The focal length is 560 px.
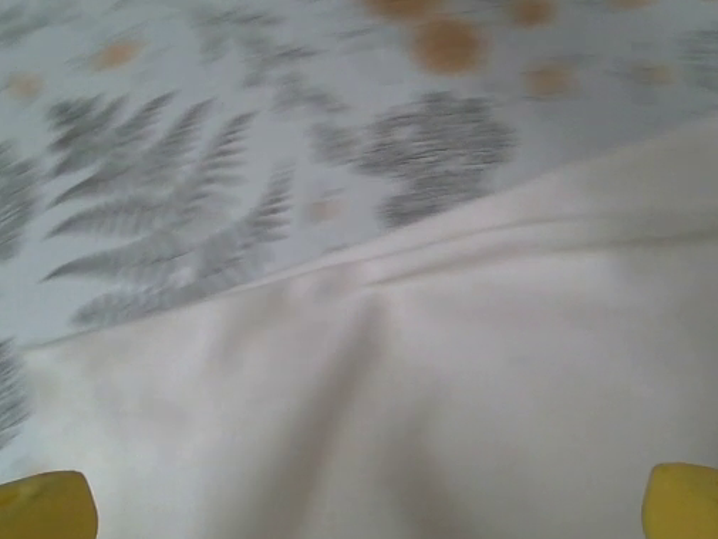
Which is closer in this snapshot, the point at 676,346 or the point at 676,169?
the point at 676,346

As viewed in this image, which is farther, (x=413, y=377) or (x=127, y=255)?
(x=127, y=255)

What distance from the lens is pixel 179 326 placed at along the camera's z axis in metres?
0.199

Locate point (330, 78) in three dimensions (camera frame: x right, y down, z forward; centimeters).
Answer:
(-1.2, -7.9, 23.4)

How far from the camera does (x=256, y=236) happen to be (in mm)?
210

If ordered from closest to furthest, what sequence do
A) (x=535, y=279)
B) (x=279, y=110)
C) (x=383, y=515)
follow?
(x=383, y=515), (x=535, y=279), (x=279, y=110)

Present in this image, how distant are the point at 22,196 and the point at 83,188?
0.026m

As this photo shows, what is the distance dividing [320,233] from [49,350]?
0.107 m

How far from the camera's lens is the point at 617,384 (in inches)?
7.02

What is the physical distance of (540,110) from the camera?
219mm

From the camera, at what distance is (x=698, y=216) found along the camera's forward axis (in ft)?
0.646

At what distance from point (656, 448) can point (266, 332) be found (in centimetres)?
13.2

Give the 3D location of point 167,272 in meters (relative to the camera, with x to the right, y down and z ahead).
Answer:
(-0.072, 0.001, 0.208)

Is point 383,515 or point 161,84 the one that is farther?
point 161,84

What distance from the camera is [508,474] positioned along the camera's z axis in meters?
0.171

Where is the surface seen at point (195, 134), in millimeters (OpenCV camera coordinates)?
(-67, -55, 230)

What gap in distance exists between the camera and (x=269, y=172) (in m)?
0.219

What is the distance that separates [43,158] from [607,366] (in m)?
0.233

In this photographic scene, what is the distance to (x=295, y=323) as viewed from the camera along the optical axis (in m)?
0.196

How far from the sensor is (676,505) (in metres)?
0.084

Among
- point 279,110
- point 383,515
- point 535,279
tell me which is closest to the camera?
point 383,515

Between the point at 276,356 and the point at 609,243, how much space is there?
0.406ft

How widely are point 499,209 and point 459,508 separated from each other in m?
0.104
